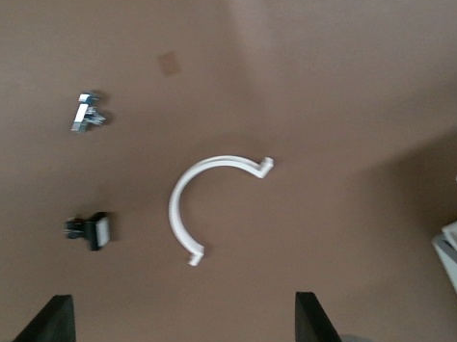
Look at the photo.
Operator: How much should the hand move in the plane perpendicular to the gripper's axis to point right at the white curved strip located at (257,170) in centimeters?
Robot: right: 7.7 cm, up: 1.5 cm
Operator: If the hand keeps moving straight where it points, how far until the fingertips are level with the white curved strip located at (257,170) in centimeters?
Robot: 36.9 cm
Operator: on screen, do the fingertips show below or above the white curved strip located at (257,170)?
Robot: below
